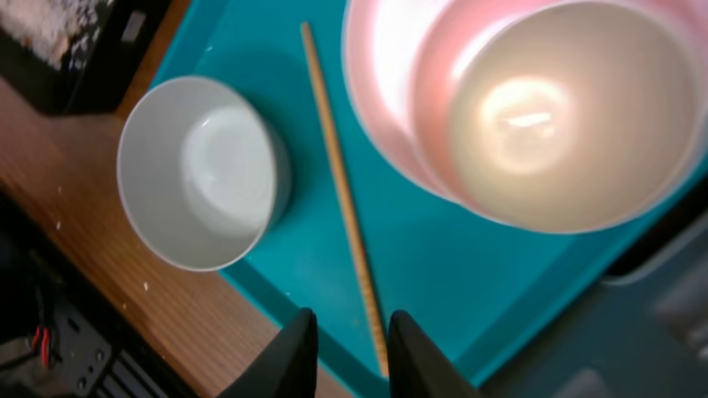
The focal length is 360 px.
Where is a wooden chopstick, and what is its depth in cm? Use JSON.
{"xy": [311, 51], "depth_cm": 23.6}
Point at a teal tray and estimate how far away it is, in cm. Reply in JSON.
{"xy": [482, 276], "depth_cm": 22.1}
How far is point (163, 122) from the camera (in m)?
0.242
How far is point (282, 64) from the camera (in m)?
0.246
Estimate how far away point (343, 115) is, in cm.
23.6
